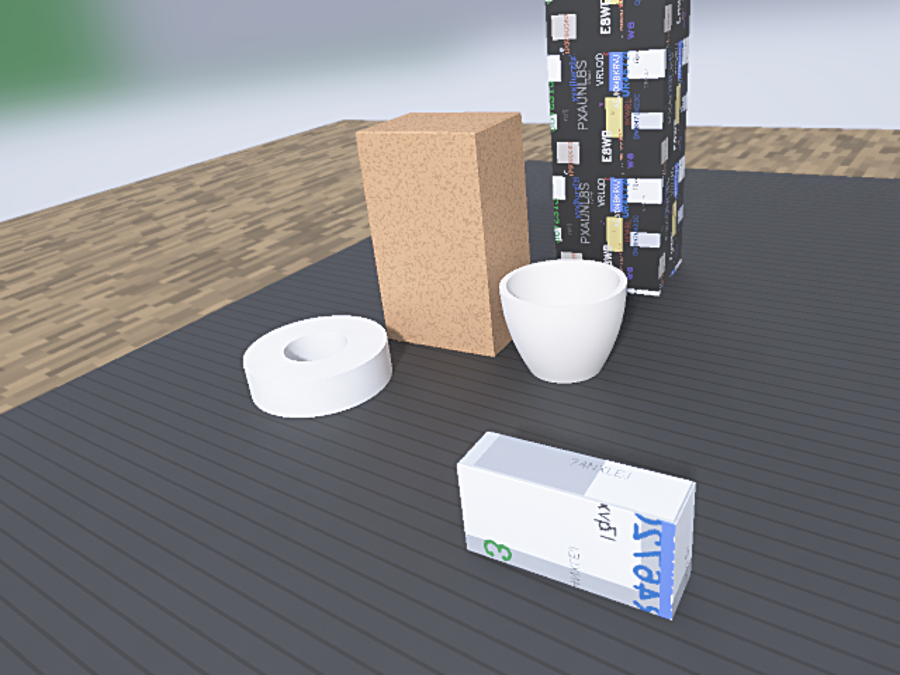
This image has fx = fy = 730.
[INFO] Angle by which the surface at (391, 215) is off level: 90 degrees
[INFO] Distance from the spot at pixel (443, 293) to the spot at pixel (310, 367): 0.08 meters
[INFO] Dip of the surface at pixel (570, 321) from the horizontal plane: 85 degrees
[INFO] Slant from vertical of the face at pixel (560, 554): 0 degrees
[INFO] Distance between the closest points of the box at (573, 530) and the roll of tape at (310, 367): 0.11 meters
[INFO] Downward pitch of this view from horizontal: 26 degrees
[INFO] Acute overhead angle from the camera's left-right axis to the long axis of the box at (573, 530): 31 degrees
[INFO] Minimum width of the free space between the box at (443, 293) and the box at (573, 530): 0.12 meters
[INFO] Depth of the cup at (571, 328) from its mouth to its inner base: 0.04 meters
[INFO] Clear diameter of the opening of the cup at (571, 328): 0.05 meters
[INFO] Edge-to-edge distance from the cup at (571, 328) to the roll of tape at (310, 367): 0.06 meters
